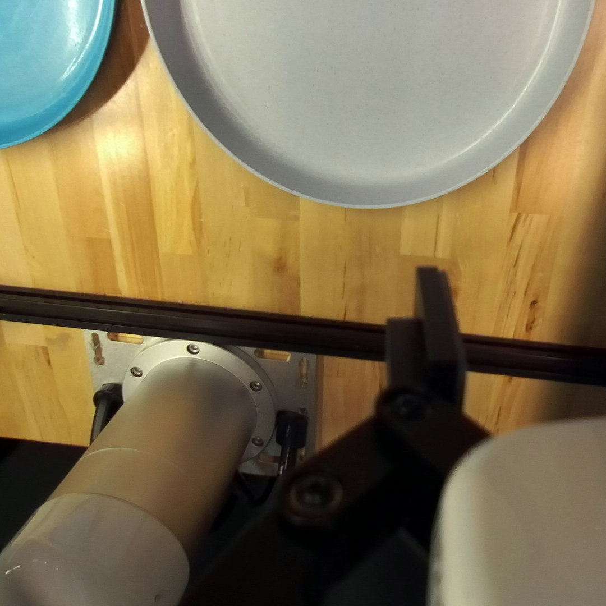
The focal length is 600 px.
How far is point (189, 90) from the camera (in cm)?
36.0
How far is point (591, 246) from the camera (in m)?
0.398
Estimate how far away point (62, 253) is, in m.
0.447
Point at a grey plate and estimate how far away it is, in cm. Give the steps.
Location: (371, 100)
Edge pixels: (187, 104), (551, 104)
Span in pixels = 551 - 187 = 364 px
Physical span ≈ 21.5 cm
Distance from the camera = focal length · physical span / span in pixels = 600 · 21.5 / 364 = 35.4 cm
